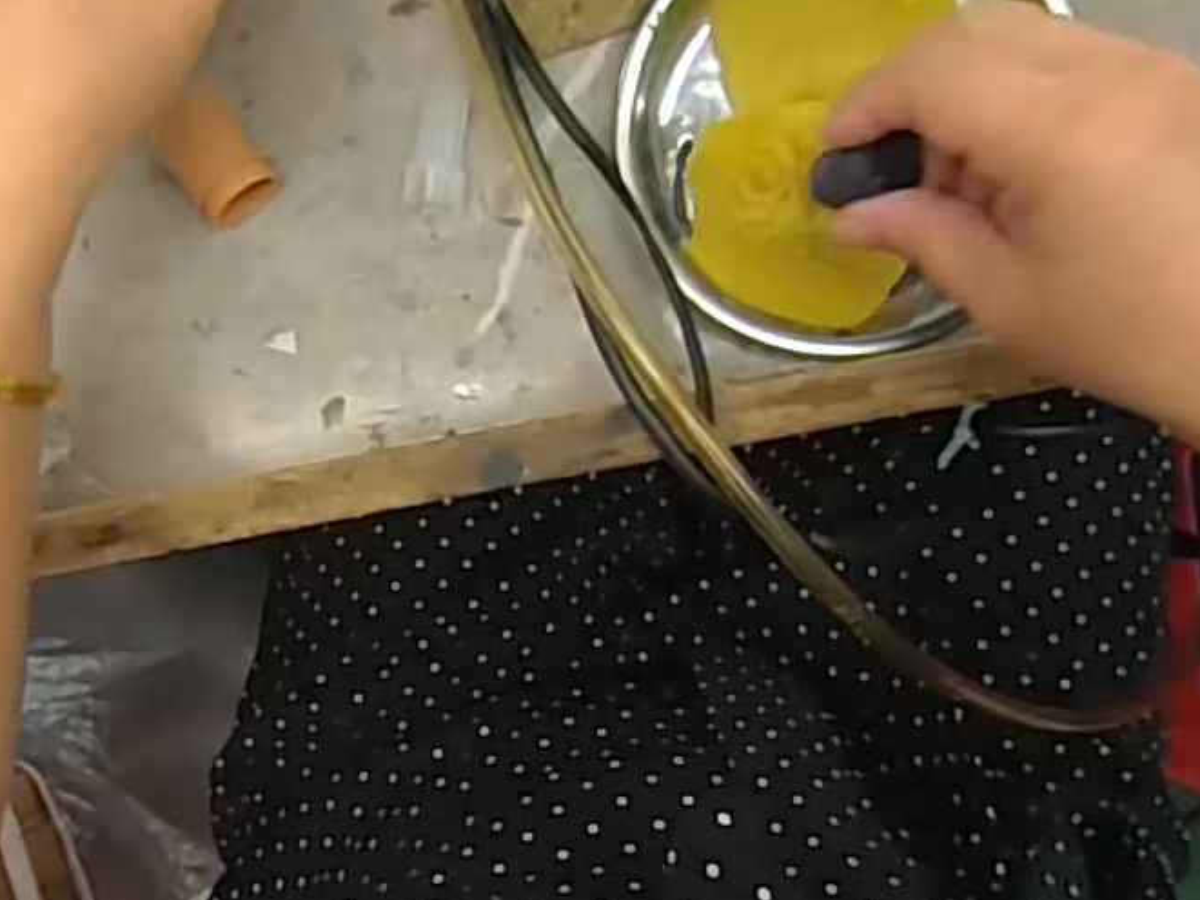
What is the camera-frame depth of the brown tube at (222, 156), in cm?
36.2
